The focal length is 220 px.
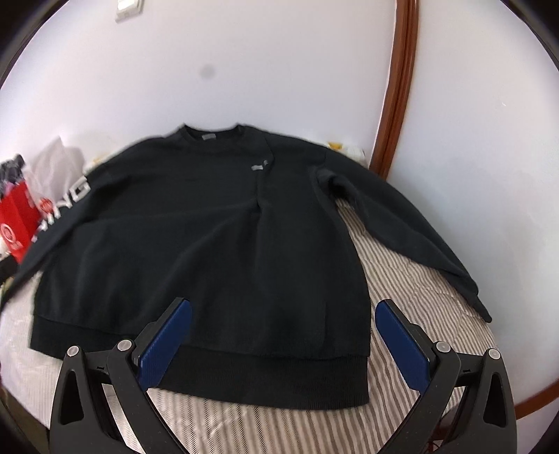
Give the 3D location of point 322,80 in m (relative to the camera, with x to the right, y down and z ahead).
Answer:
(0.117, -0.446, 0.488)

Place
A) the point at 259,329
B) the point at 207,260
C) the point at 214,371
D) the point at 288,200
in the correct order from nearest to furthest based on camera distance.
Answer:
the point at 214,371 < the point at 259,329 < the point at 207,260 < the point at 288,200

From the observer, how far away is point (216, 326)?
0.205 metres

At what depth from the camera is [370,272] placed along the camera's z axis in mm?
297

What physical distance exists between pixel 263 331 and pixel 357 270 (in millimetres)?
148

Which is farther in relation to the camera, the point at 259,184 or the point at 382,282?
the point at 259,184

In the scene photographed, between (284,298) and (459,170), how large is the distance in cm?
48.6

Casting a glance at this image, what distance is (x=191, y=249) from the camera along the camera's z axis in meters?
0.278

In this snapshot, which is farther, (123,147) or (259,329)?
(123,147)

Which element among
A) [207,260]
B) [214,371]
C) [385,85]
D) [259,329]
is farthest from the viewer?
[385,85]

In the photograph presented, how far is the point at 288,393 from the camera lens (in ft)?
0.543

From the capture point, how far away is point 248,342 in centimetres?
19.9

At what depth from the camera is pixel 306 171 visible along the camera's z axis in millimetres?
496

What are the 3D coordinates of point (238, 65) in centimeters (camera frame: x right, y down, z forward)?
(-11.3, -45.6, 43.1)

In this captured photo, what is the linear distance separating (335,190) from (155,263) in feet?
1.142

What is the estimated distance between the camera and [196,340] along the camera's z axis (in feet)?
0.627

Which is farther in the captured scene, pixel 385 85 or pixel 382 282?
pixel 385 85

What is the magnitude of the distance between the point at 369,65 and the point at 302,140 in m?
0.328

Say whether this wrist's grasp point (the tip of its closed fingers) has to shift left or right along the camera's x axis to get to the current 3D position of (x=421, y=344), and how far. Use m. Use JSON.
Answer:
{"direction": "right", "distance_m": 0.054}

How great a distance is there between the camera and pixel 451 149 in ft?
1.203

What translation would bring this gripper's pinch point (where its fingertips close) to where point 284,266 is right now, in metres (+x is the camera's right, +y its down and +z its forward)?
(0.003, 0.001, 0.146)

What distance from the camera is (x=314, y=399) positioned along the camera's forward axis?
16.2 centimetres

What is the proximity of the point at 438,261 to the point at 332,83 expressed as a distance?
54.0cm

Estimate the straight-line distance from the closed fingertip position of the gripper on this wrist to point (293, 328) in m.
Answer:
0.104

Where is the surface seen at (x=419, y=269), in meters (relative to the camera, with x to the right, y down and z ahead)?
(0.232, 0.054, 0.305)

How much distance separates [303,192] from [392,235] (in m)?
0.195

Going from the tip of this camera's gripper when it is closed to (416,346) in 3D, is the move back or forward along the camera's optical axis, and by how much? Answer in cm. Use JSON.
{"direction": "back", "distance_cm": 6.5}
